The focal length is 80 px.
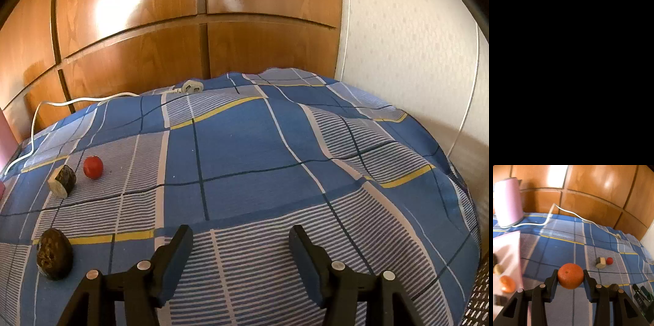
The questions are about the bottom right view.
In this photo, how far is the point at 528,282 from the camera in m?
0.134

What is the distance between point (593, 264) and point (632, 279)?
186 millimetres

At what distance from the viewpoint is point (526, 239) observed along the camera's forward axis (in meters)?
0.222

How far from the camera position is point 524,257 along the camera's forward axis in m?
0.174

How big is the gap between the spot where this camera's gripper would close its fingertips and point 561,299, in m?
0.072

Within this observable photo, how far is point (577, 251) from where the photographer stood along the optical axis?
248 millimetres

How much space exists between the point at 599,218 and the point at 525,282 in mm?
477

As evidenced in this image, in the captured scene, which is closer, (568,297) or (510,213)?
(568,297)

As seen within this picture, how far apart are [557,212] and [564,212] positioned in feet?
0.141

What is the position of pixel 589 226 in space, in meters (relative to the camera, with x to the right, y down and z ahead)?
(0.080, -0.092, 0.360)

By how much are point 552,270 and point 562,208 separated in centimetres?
35.9

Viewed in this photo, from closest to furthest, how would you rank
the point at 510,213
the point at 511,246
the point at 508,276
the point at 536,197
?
the point at 508,276 < the point at 511,246 < the point at 510,213 < the point at 536,197

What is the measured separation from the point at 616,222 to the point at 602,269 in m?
0.383

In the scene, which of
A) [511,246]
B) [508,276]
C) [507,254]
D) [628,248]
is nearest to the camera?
[508,276]

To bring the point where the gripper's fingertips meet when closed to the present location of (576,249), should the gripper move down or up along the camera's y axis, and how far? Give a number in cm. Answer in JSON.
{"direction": "up", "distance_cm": 3.2}

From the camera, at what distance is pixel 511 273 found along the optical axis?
0.431 ft

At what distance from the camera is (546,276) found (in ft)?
0.526

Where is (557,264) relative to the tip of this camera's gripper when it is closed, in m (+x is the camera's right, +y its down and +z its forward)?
(-0.035, 0.006, 0.065)

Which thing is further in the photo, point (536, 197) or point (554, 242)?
point (536, 197)

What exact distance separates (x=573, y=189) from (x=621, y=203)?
29.5cm

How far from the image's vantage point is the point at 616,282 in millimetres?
191

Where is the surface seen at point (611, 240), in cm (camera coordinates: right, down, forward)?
(17.5, -2.5, 32.4)

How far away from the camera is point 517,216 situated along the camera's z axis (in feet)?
0.847

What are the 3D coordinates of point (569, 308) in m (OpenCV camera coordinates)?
(-0.007, 0.129, 0.118)

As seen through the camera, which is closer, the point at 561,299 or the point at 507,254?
the point at 561,299

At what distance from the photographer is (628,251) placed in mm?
300

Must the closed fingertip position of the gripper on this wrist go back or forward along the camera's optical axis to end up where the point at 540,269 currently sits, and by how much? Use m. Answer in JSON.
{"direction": "forward", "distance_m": 0.042}
